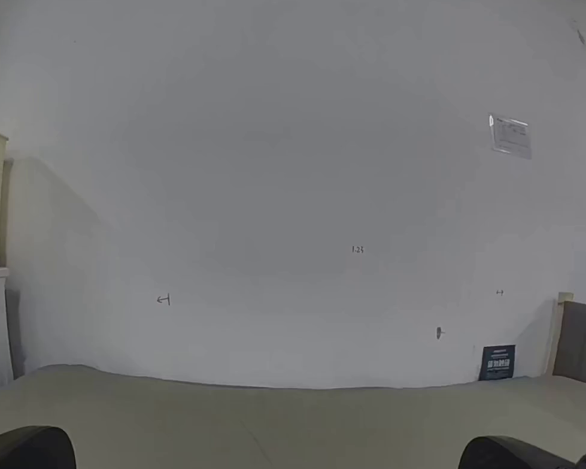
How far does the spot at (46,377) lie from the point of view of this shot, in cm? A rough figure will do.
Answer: Roughly 85 cm from the viewpoint.
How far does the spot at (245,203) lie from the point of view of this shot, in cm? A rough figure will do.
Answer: Roughly 111 cm from the viewpoint.
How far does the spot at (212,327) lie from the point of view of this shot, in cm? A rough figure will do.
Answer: Roughly 108 cm from the viewpoint.
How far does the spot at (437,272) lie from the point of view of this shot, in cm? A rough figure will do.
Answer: Roughly 115 cm from the viewpoint.
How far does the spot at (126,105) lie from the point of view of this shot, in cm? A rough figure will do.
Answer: Roughly 109 cm from the viewpoint.
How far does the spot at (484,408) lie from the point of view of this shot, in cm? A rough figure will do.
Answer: Roughly 86 cm from the viewpoint.
